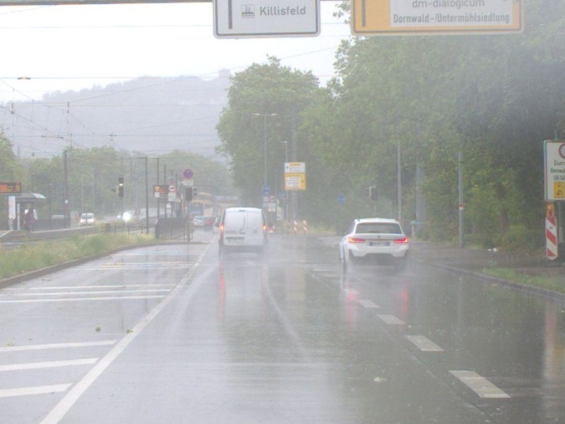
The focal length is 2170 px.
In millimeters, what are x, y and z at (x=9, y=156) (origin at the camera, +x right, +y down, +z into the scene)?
(-5823, -1173, 46306)

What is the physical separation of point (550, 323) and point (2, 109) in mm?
12448

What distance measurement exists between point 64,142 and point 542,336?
431 inches

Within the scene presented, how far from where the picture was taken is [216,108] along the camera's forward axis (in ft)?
151

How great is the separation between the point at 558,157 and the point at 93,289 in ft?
51.7

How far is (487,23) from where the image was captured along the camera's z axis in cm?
4590

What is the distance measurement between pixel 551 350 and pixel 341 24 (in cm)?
817

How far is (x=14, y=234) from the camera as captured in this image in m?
46.5

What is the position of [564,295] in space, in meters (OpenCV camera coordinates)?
(5.98, 1.76, 45.83)

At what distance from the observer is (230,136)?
151ft

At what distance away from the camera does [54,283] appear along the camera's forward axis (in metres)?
46.4

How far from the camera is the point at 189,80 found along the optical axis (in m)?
46.0

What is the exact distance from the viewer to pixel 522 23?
45.9 meters

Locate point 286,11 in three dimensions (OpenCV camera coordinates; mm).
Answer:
(93, -4197, 45865)

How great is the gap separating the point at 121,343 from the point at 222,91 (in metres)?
5.75

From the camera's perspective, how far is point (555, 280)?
43285mm

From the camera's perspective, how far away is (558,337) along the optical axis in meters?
56.7
